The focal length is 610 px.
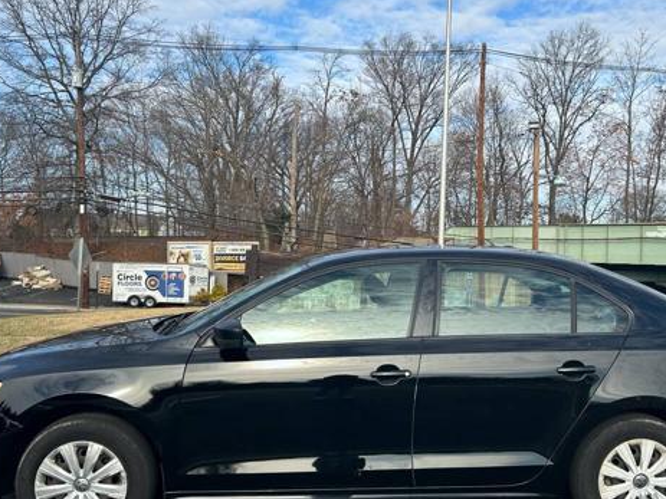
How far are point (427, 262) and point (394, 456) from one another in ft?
3.57

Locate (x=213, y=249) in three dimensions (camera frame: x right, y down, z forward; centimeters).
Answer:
(-782, 2, 4070)

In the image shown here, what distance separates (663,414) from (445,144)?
18142 millimetres

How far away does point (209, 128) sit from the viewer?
53.7 metres

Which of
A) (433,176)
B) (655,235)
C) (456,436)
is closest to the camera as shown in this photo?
(456,436)

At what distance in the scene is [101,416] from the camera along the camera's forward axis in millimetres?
3249

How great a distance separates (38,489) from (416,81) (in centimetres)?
5828

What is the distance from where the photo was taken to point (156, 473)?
324 centimetres

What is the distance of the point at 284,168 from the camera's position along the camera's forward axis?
5396 centimetres

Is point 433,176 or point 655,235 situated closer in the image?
point 655,235

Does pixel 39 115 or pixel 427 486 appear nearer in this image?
pixel 427 486

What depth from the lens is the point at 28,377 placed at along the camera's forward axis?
327cm

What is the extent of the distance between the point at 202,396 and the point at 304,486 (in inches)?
28.5

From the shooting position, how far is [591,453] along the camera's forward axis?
3.17m

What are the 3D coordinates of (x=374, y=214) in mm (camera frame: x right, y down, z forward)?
(3802, -3099, 54959)

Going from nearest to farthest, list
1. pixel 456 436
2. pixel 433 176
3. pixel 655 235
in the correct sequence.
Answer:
pixel 456 436, pixel 655 235, pixel 433 176

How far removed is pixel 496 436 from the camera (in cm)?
319

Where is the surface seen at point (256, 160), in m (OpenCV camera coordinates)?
(-6.52, -7.68, 53.44)

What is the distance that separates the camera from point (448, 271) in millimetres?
3433

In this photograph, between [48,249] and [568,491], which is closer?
[568,491]

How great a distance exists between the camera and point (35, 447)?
10.6 feet

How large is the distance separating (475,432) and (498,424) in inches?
5.1

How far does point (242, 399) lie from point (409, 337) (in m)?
0.94
